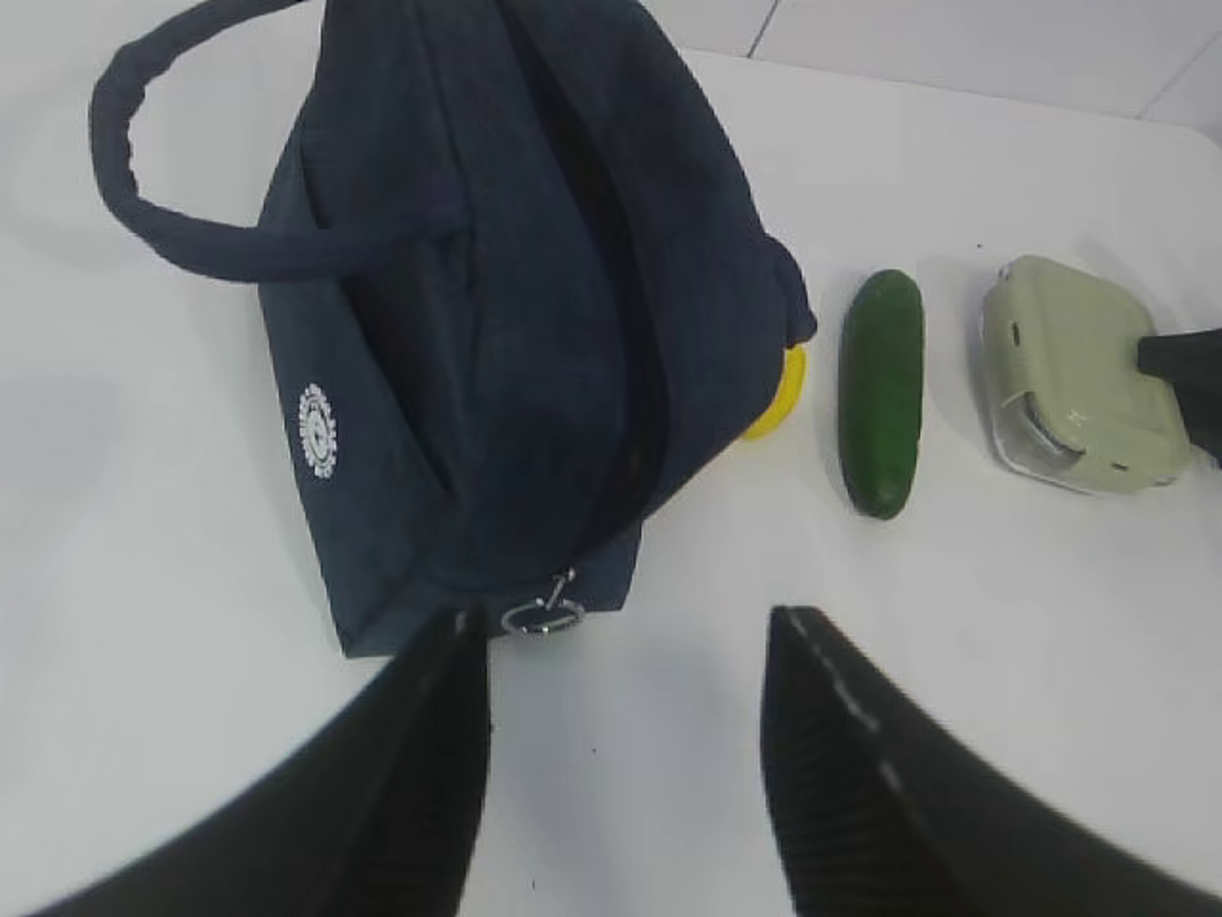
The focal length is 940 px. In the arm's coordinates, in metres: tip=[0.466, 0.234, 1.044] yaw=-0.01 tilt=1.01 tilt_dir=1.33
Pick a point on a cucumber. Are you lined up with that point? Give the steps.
Cucumber: at (888, 463)
Going straight down, the gripper lands at: (372, 903)
Gap right in the image ≈ 0.202 m
Gap up in the image ≈ 0.190 m
Image right, in the arm's axes = (cos(yaw), sin(yaw)) = (cos(-0.01), sin(-0.01)) = (1.000, -0.010)
Image up, in the arm's axes = (-sin(yaw), cos(yaw)) = (0.010, 1.000)
Move = gap right * image right + gap up * image up = 0.202 * (1.000, -0.010) + 0.190 * (0.010, 1.000) = (0.204, 0.188) m
Target = tip + move = (0.466, 0.234) + (0.204, 0.188) = (0.670, 0.422) m
Length of the move = sqrt(0.204^2 + 0.188^2) = 0.277 m
Lined up (within 0.02 m)? 0.277 >= 0.02, so no
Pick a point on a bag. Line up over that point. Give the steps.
Bag: at (524, 434)
Going straight down, the gripper lands at: (372, 903)
Gap right in the image ≈ 0.005 m
Gap up in the image ≈ 0.094 m
Image right, in the arm's axes = (cos(yaw), sin(yaw)) = (cos(-0.01), sin(-0.01)) = (1.000, -0.010)
Image up, in the arm's axes = (-sin(yaw), cos(yaw)) = (0.010, 1.000)
Move = gap right * image right + gap up * image up = 0.005 * (1.000, -0.010) + 0.094 * (0.010, 1.000) = (0.006, 0.094) m
Target = tip + move = (0.466, 0.234) + (0.006, 0.094) = (0.472, 0.328) m
Length of the move = sqrt(0.006^2 + 0.094^2) = 0.094 m
Already lined up (within 0.02 m)? 0.094 >= 0.02, so no
